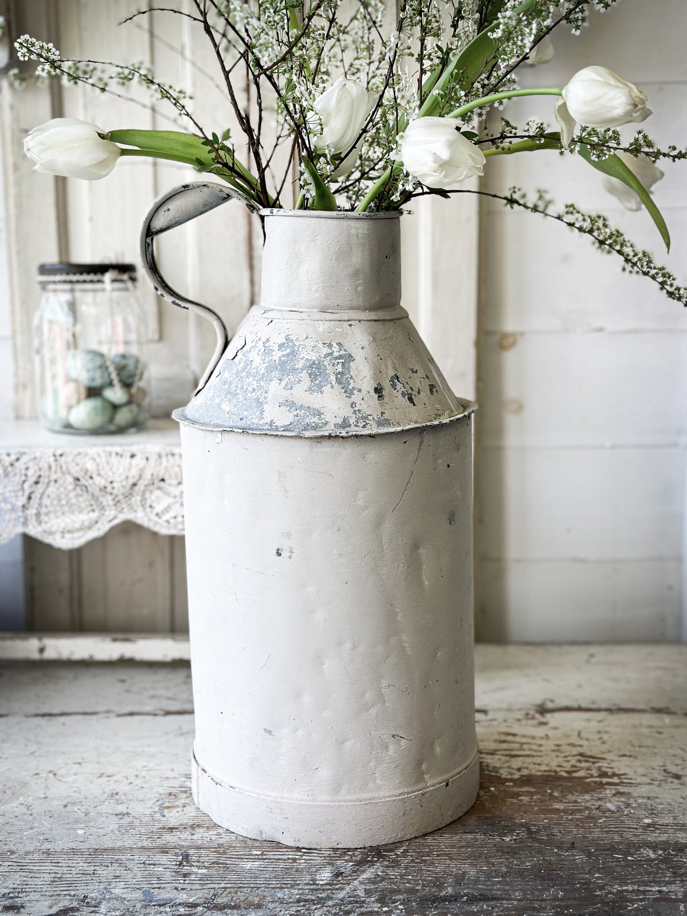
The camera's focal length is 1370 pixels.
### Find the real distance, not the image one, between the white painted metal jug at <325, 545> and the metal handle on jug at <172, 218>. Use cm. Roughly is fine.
25

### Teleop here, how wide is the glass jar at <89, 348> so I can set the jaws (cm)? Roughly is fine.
9

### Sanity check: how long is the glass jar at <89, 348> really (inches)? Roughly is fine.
6

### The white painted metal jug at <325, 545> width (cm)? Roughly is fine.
19

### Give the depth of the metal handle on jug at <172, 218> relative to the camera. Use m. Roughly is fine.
0.93

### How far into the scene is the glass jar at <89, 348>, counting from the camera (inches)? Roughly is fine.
47

